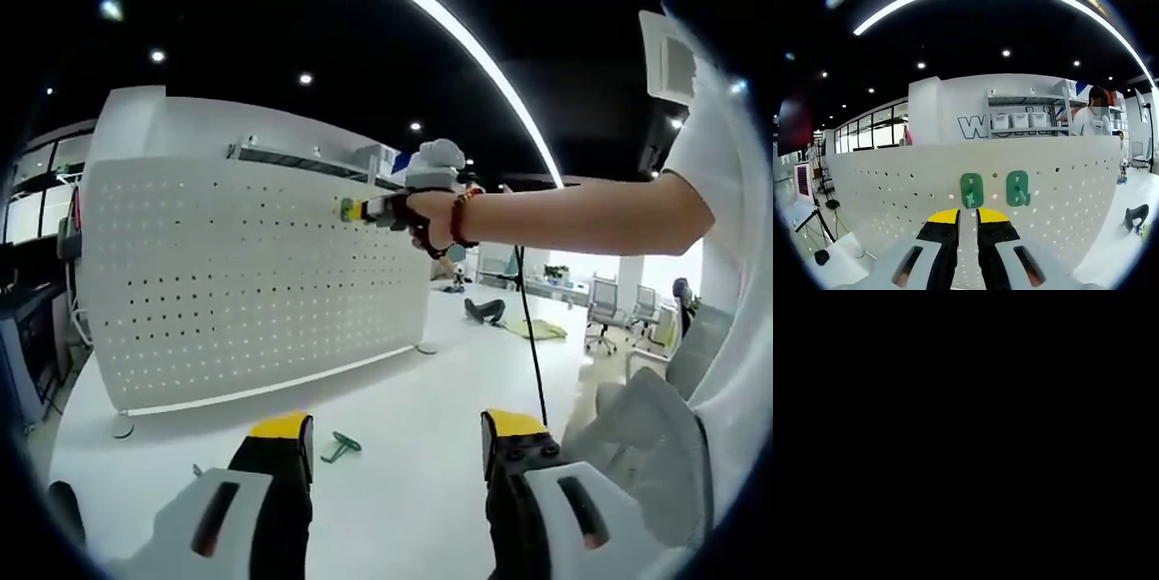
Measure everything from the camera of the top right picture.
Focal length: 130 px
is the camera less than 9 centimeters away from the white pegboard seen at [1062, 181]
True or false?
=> False.
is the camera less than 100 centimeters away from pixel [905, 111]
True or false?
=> False.
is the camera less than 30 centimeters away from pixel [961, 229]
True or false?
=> True.
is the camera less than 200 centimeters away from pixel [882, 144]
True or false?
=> False.
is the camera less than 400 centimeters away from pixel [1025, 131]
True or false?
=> True.
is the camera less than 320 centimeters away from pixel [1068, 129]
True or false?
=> True.
